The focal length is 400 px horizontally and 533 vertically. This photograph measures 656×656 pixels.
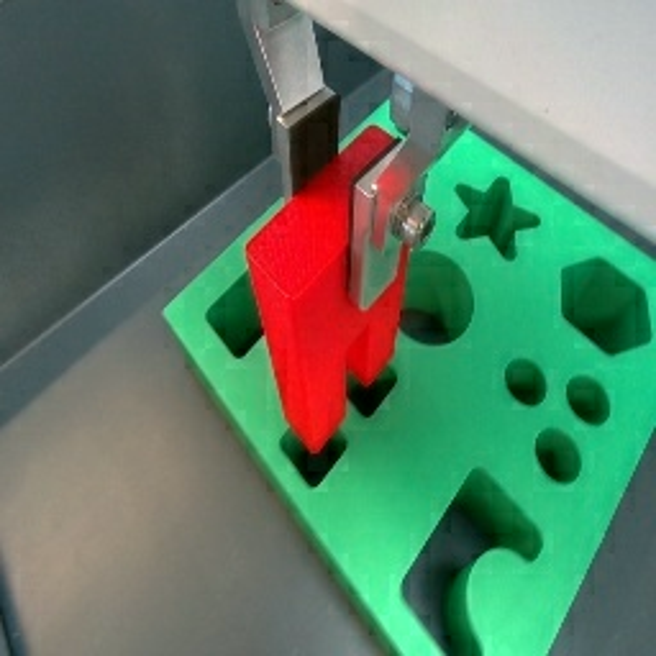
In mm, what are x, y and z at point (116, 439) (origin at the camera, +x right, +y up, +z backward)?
(-134, -55, -260)

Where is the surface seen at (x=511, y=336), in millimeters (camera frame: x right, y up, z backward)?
(108, -4, -225)

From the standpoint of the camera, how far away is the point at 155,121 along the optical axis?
11.46 inches

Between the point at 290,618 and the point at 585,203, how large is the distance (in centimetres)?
32.9

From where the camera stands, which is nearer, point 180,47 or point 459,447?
point 459,447

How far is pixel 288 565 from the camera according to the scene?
22.7cm

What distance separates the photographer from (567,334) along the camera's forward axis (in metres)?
0.224

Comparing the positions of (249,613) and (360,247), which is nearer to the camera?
(360,247)

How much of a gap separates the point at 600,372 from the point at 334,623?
176 mm

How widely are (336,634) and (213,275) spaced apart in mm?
170

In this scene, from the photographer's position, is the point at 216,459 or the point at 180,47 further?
the point at 180,47

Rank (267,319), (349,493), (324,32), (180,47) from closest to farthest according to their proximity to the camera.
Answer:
(267,319), (349,493), (180,47), (324,32)

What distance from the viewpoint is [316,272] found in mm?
136

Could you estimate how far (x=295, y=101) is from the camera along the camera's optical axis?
0.423 feet

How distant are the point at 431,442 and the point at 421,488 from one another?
19mm

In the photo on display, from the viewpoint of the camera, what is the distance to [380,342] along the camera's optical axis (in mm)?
198

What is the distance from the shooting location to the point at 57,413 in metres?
0.268

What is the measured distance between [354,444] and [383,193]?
0.116 metres

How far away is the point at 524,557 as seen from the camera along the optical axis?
193 millimetres

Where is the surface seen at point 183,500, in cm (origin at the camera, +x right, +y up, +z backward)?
(-8.4, -7.9, -24.3)

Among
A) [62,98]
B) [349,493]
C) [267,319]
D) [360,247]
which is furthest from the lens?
[62,98]

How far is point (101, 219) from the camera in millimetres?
293
